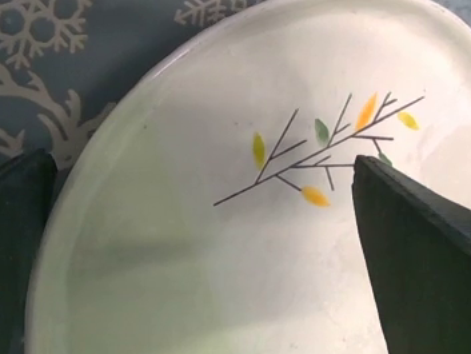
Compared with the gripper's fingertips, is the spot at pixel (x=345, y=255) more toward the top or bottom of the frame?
bottom
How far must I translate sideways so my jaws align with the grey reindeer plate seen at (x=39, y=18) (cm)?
left 5.1 centimetres
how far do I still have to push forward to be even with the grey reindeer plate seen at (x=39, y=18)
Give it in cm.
around 4.1 centimetres
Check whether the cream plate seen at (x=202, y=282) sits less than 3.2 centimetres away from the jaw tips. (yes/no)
no
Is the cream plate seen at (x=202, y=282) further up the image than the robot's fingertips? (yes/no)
no
